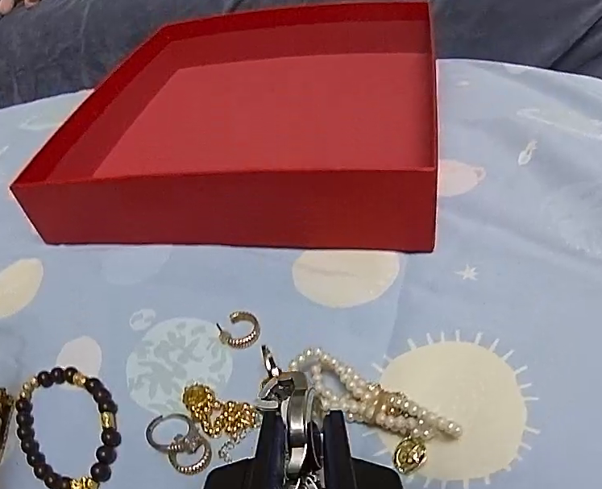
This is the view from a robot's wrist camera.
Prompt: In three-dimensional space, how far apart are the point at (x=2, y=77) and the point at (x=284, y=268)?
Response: 1136 mm

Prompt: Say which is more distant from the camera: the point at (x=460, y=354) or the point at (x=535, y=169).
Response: The point at (x=535, y=169)

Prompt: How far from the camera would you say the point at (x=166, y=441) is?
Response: 187 mm

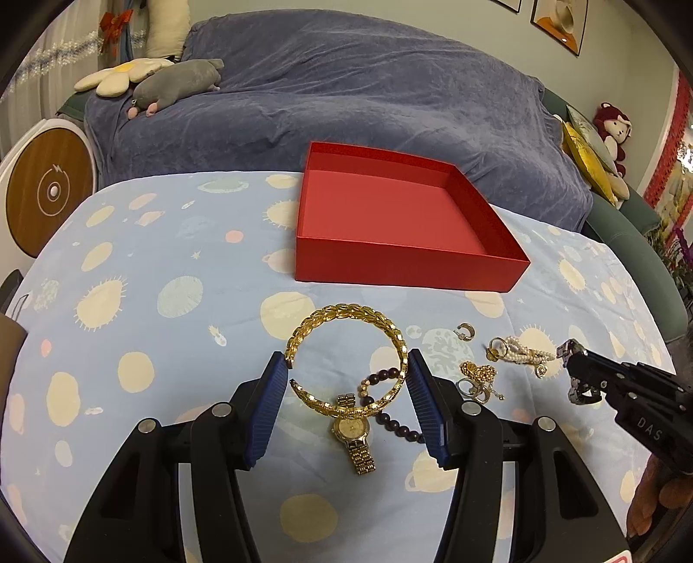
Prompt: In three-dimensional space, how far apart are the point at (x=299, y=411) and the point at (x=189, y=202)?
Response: 299 mm

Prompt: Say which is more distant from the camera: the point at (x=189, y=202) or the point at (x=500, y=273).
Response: The point at (x=189, y=202)

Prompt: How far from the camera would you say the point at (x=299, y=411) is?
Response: 165 mm

